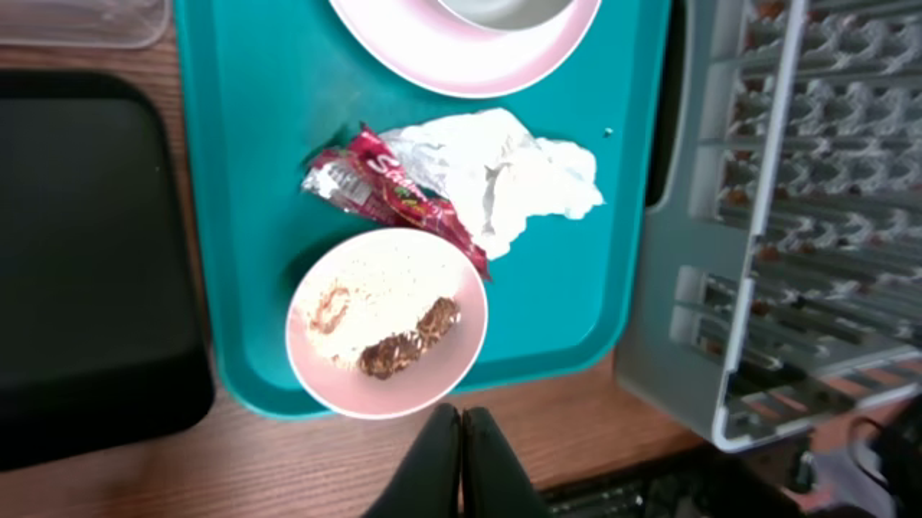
Q1. need the TCP aimed at the tray @ (285, 81), camera frame up or down?
A1. up

Q2. How far should the hand move laterally to line up with the tray @ (285, 81)? No need to be exact.
A2. left 10 centimetres

Q3. With respect to the gripper, is the white napkin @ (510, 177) located on the left or on the right?
A3. right

Q4. Is the red wrapper positioned less than 35 centimetres from the arm's fingertips?
A4. yes

Q5. What is the projected distance from the fingertips to the white napkin along the approach direction? No need to be exact.
A5. 23 centimetres

